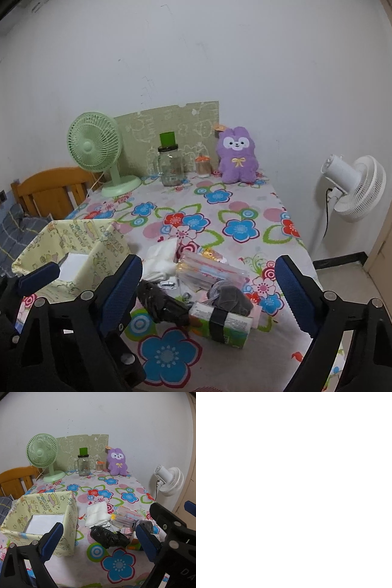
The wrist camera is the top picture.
<question>How far would I have to move to get from the green tissue pack at <225, 326> to the crumpled black plastic bag at <161, 304> in a straight line? Tell me briefly.</question>
<answer>The distance is about 84 mm.</answer>
<question>What's the camera's distance to the point at <242, 186>? Tell me briefly.</question>
<answer>It's roughly 588 mm from the lens.</answer>
<question>Check whether the folded white cloth at <161, 256> lies at a greater depth than the grey pouch at <229, 297>. (yes/no)</question>
<answer>yes</answer>
<question>From where this photo was taken, how far away is the green tissue pack at <225, 326>? Tell me briefly.</question>
<answer>161 mm or so.</answer>
